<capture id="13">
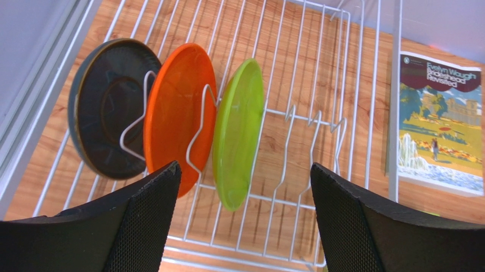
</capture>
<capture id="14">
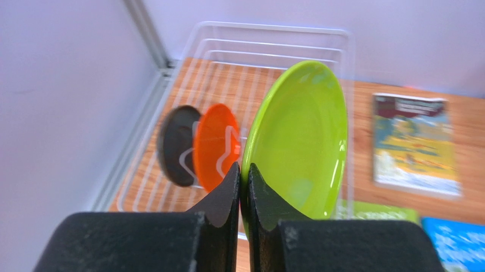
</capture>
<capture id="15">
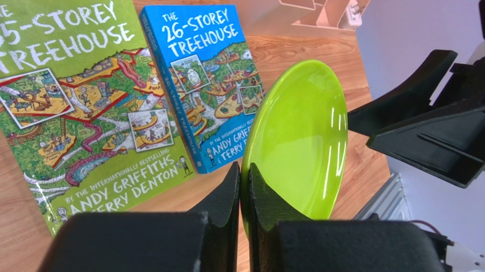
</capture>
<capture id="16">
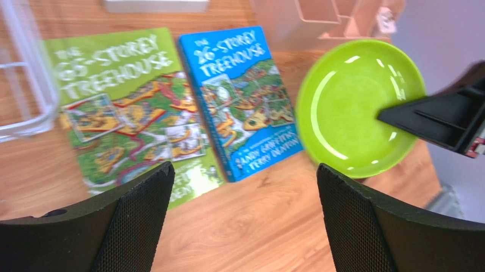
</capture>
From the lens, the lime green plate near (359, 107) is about 28.6 cm away.
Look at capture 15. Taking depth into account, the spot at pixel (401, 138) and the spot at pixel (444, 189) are 64.3 cm apart.
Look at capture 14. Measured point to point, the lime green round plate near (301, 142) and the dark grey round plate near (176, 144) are 25.2 cm apart.
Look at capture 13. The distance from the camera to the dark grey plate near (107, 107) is 22.5 cm.
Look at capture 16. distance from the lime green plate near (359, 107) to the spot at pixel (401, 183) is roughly 34.9 cm
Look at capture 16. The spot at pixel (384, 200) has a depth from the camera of 8.9 cm.
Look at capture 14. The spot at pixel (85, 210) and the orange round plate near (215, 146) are 31.9 cm apart.
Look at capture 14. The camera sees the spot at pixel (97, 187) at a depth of 51.4 cm.
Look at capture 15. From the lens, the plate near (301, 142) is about 20.7 cm away.
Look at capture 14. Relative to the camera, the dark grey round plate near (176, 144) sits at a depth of 40.3 cm.
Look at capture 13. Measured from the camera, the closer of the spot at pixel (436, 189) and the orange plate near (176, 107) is the orange plate near (176, 107).
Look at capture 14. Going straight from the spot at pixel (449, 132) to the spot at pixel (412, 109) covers 7.4 cm.
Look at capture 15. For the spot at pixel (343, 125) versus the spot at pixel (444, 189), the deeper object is the spot at pixel (444, 189).
